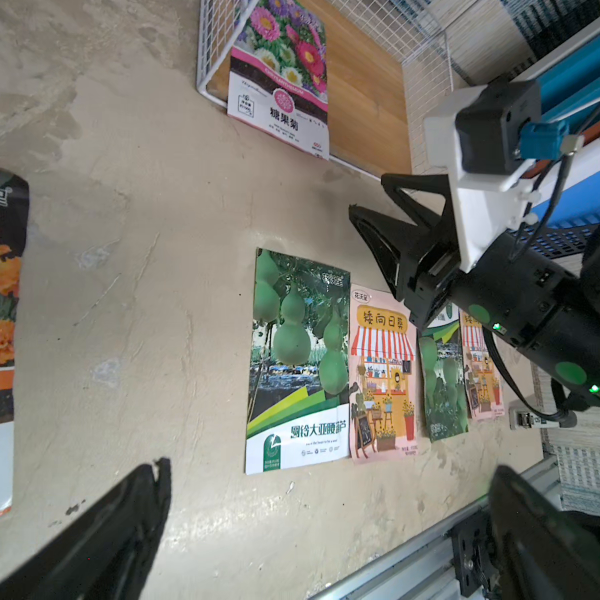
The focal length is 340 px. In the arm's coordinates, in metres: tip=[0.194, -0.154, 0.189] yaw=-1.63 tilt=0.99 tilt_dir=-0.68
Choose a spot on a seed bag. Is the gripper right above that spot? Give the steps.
Seed bag: at (280, 78)
Where the gripper would land: (151, 431)
Gap right in the image ≈ 0.073 m
Gap up in the image ≈ 0.303 m
Image right, in the arm's axes = (cos(yaw), sin(yaw)) = (cos(-1.63), sin(-1.63)) = (-0.059, -0.998)
Image up, in the arm's axes = (-sin(yaw), cos(yaw)) = (0.998, -0.059)
Move = gap right × image right + gap up × image up = 0.073 × (-0.059, -0.998) + 0.303 × (0.998, -0.059) = (0.298, -0.091) m
New position = tip + move = (0.194, -0.154) + (0.298, -0.091) = (0.492, -0.245) m
Length of the move = √(0.298² + (-0.091)²) = 0.312 m
Lined up (within 0.02 m)? 0.312 ≥ 0.02, so no
